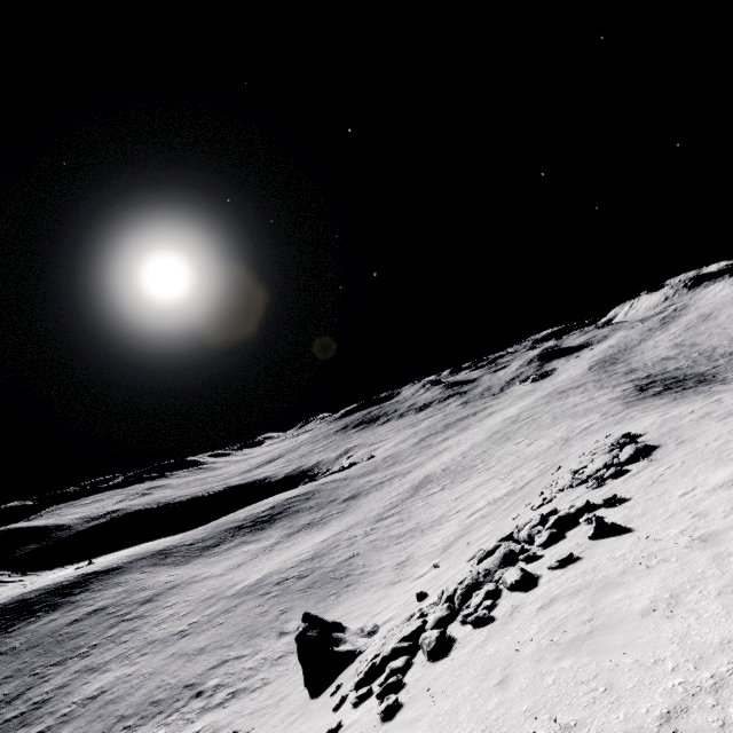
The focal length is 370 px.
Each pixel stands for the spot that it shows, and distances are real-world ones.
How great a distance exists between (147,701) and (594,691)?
25689mm

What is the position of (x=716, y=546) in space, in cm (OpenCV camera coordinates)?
(629, 325, 659)

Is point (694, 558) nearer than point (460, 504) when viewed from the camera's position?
Yes

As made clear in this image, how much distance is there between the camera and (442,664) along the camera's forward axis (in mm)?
8438

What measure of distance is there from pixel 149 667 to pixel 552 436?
122 ft

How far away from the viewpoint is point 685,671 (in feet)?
14.3

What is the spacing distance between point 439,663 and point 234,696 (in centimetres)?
1456

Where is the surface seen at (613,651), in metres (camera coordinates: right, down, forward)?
(3.63, 4.18, 5.39)

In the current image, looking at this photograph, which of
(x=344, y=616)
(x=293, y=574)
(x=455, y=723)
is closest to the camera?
(x=455, y=723)

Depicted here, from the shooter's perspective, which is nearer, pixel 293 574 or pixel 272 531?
pixel 293 574

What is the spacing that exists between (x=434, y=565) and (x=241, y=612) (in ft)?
51.1

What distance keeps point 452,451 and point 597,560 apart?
171 feet

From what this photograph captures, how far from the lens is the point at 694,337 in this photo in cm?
7900

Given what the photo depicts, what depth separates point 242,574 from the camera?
1469 inches

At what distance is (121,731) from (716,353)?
257 ft

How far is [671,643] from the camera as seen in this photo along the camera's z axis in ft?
16.2

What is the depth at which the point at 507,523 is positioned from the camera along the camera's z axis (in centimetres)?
2019

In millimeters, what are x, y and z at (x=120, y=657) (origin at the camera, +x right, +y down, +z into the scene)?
(-18245, 21647, 27219)

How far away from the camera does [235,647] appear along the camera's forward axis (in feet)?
72.5

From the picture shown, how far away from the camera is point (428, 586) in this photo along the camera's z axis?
1789 centimetres

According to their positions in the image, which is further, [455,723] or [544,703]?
[455,723]

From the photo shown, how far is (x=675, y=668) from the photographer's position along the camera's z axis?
450 cm

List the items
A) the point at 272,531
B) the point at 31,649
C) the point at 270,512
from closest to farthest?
the point at 31,649
the point at 272,531
the point at 270,512
